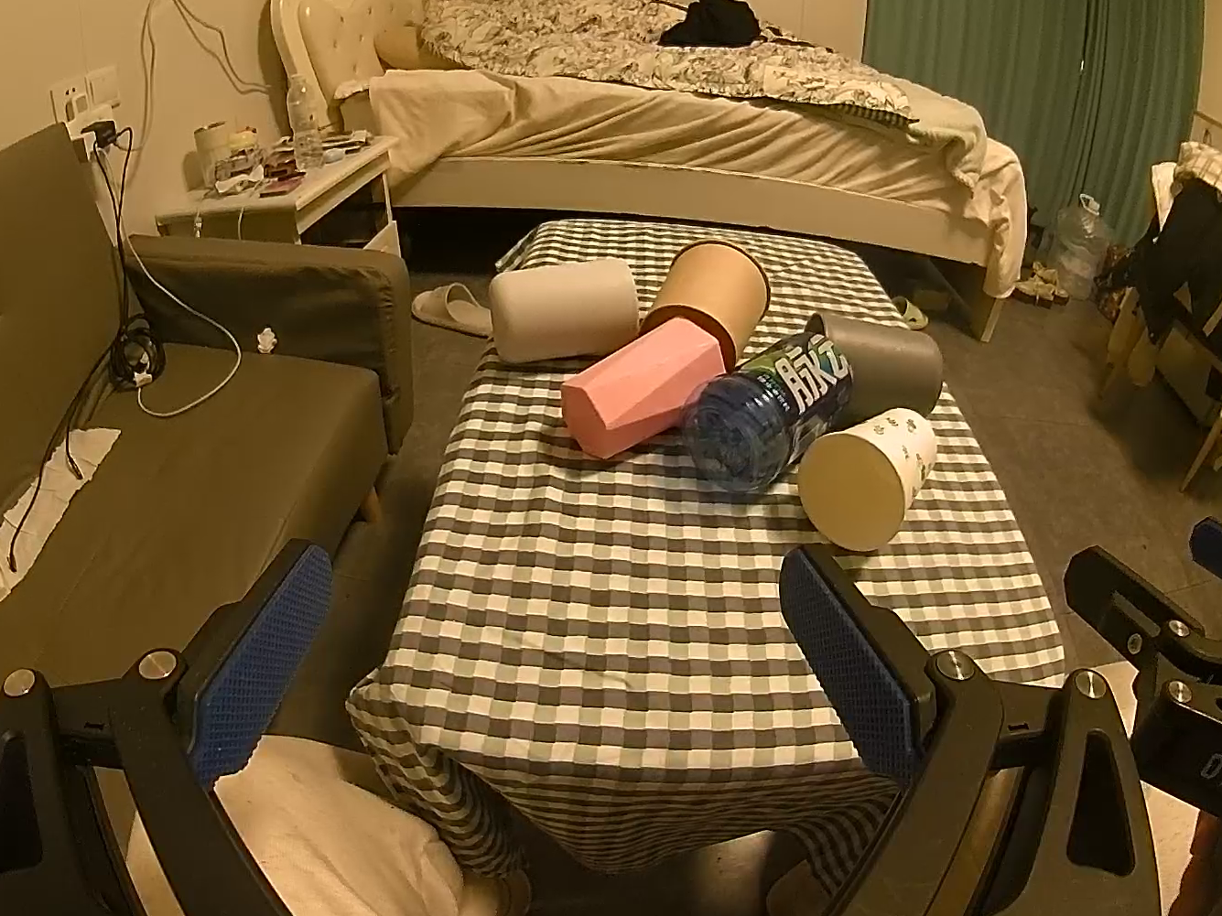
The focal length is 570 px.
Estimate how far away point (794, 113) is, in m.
1.175
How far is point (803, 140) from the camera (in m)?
1.206
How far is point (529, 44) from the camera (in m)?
1.406
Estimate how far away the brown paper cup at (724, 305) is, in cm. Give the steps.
True size: about 7.4 cm
Edge pixels: (666, 277), (757, 321)
Apparent size = sqrt((757 - 666)^2 + (321 - 277)^2) = 101 px
Depth = focal length * true size / apparent size = 570 * 7.4 / 101 = 41.8 cm
